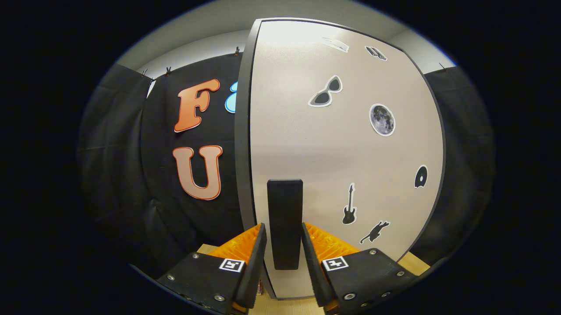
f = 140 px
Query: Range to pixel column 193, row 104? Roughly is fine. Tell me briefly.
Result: In this image, the depth of pixel column 193, row 104 is roughly 578 mm.
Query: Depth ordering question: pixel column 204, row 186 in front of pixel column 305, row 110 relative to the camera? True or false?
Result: false
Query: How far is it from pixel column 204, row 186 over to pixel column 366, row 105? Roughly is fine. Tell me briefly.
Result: The distance separating pixel column 204, row 186 and pixel column 366, row 105 is roughly 705 mm.
